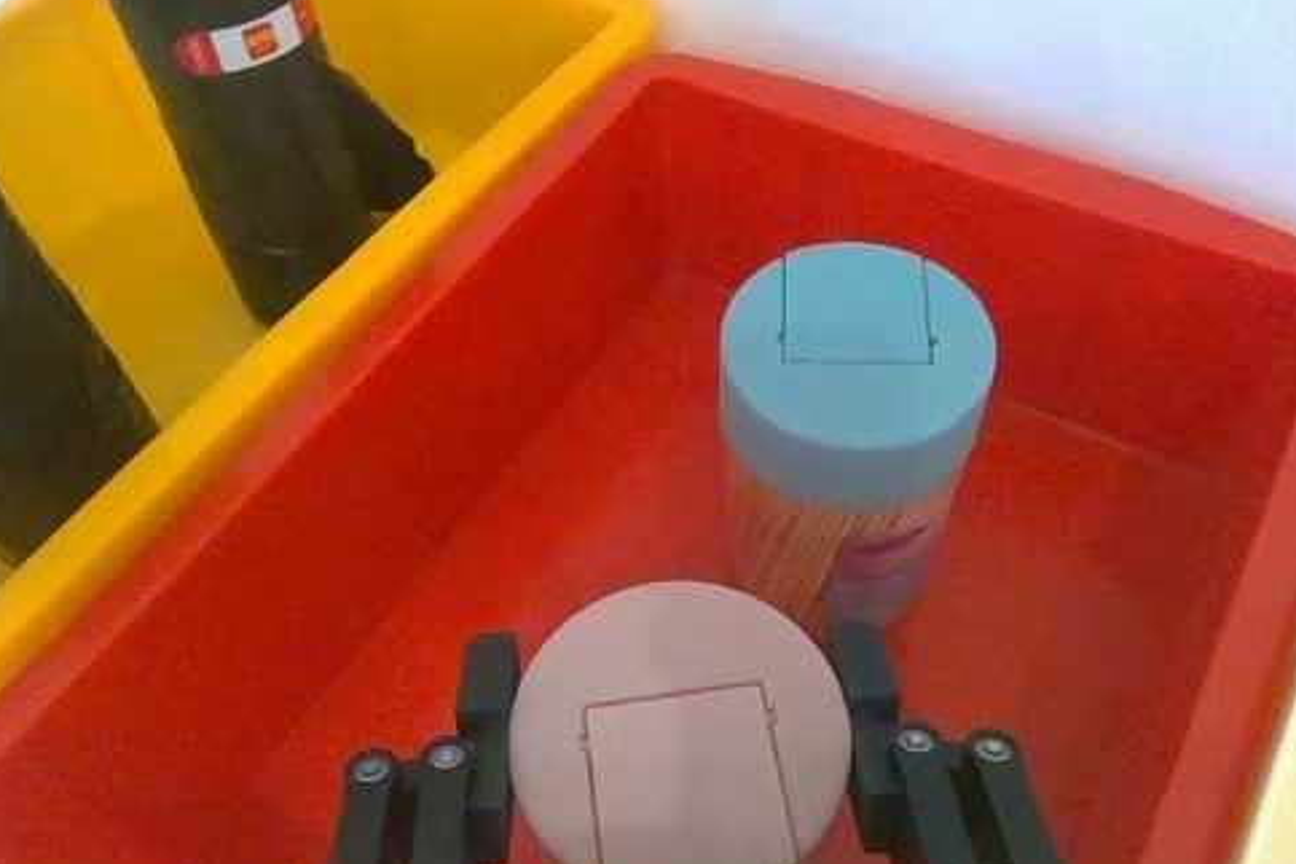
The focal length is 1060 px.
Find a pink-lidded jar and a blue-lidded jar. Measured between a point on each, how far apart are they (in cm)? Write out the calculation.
Pink-lidded jar: pixel (682, 768), depth: about 14.7 cm
Blue-lidded jar: pixel (859, 406), depth: about 18.1 cm
Difference across the image: about 6.2 cm
Depth difference = 18.1 - 14.7 = 3.4 cm
Distance = sqrt(difference across the image^2 + depth difference^2) = sqrt(6.2^2 + 3.4^2) = 7.1 cm
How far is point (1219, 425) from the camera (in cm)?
24.1
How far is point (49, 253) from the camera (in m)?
0.34
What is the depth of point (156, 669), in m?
0.19
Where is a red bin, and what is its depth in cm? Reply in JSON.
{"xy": [1058, 175], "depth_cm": 23.2}
